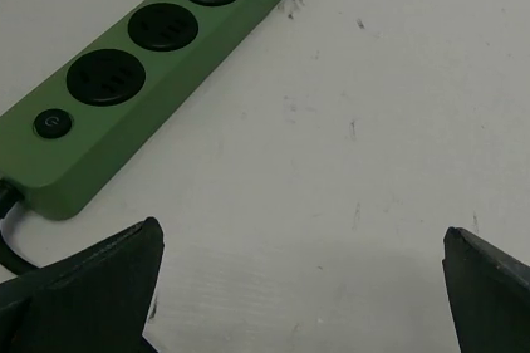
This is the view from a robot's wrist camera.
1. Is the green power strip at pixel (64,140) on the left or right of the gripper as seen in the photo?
left
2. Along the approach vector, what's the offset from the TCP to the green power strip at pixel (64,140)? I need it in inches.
approximately 2.8 inches
